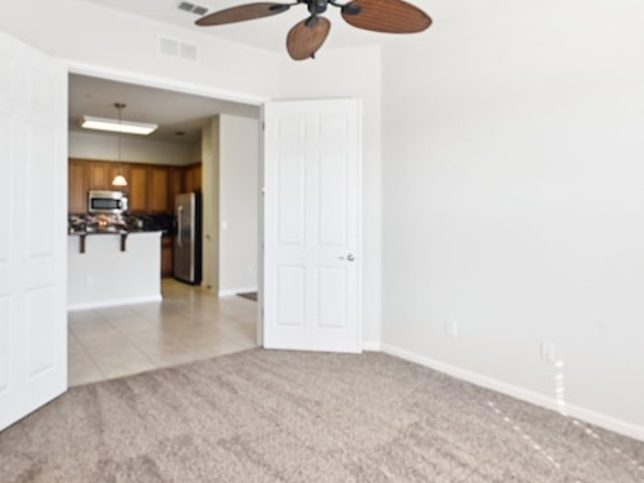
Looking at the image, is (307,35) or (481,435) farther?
(481,435)

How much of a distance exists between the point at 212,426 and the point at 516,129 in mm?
2828

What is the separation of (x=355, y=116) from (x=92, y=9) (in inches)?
91.9

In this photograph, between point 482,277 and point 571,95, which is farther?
point 482,277

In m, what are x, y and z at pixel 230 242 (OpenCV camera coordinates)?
(-1.53, 0.02, 6.59)

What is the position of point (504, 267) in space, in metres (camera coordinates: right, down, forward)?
(1.28, 0.18, 3.18)

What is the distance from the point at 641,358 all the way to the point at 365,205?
217cm

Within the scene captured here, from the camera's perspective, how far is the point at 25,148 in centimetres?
231

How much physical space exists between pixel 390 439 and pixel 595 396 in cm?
133

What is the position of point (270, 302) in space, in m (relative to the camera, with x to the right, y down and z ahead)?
(-0.52, 0.59, 3.98)

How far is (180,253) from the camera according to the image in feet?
25.7

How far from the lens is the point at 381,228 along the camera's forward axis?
3974 mm

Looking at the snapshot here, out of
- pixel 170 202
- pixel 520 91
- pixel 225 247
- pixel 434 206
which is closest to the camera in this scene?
pixel 520 91

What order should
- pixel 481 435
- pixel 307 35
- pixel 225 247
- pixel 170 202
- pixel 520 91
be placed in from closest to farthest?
pixel 307 35
pixel 481 435
pixel 520 91
pixel 225 247
pixel 170 202

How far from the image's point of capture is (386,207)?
394 centimetres

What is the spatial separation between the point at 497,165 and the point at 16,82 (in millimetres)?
3270

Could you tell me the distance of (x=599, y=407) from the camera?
9.17 ft

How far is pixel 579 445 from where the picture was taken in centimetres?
253

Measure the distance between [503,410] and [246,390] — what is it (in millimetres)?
1710

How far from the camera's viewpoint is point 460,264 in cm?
344

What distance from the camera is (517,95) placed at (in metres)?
3.06

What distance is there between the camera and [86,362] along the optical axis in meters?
3.35

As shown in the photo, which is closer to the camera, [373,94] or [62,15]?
[62,15]
